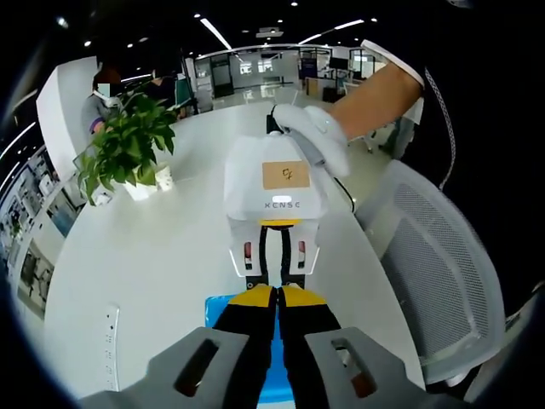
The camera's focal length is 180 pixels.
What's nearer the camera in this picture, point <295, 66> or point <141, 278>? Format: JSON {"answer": "point <141, 278>"}
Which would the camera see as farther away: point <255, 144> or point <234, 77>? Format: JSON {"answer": "point <234, 77>"}
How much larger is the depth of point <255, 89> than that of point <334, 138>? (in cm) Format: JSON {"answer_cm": 464.6}
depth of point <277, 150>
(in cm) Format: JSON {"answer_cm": 9.8}
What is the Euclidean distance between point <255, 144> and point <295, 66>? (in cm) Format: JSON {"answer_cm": 593.7}
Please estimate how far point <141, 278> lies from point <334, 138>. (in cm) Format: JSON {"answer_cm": 44.1}
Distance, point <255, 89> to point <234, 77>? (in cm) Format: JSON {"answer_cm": 76.2}
